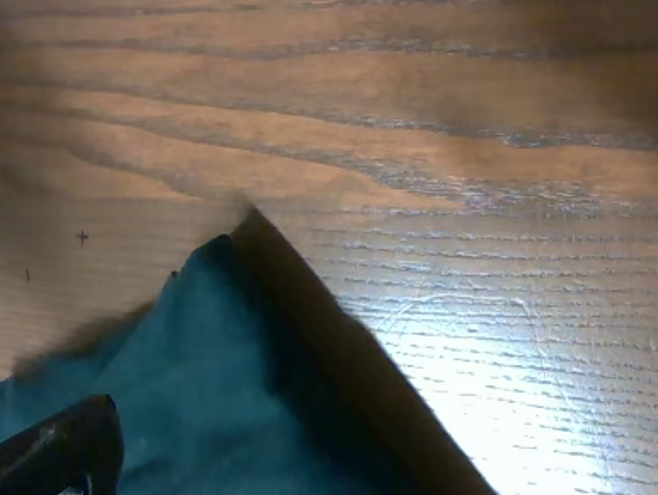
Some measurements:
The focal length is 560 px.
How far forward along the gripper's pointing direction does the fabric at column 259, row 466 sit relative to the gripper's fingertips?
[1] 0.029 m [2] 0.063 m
[2] 0.063 m
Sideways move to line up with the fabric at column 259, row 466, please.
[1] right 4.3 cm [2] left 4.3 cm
[2] left 4.3 cm
